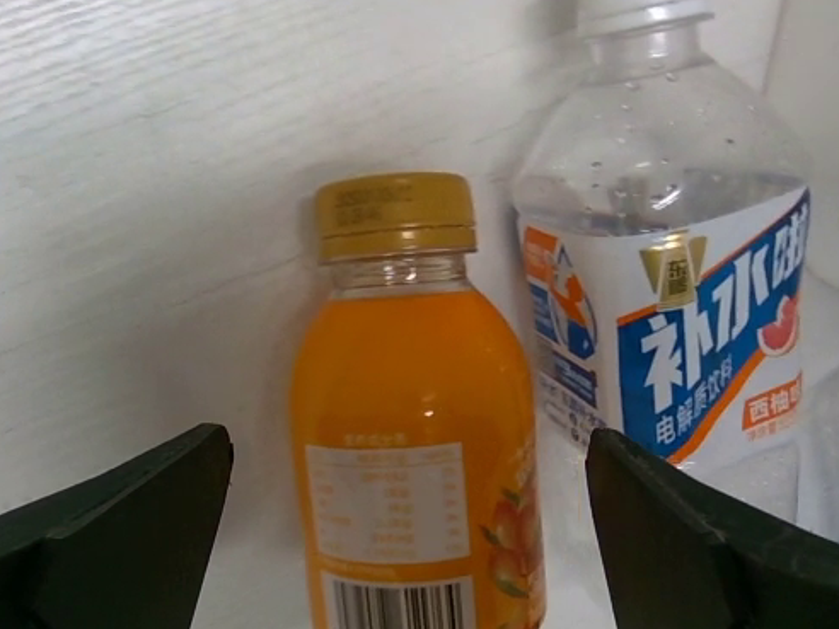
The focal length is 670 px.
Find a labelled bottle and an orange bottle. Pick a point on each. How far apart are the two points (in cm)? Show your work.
Labelled bottle: pixel (664, 193), depth ≈ 14.8 cm
Orange bottle: pixel (413, 389), depth ≈ 14.6 cm
Gap in the image plane ≈ 7.1 cm
Depth gap = 14.8 - 14.6 = 0.2 cm
Straight-line distance = √(gap in the image plane² + depth gap²) = √(7.1² + 0.2²) = 7.1 cm
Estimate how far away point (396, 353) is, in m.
0.15
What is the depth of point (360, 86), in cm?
17.3
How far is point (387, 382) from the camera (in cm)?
14.7
